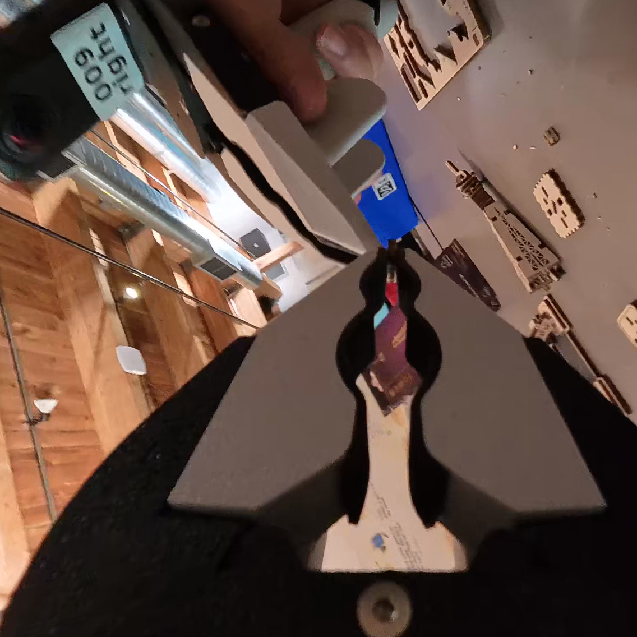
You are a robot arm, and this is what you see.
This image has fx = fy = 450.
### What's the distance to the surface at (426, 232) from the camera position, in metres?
0.71 meters

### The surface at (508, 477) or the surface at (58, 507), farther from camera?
The surface at (58, 507)

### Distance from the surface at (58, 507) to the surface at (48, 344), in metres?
1.34 meters

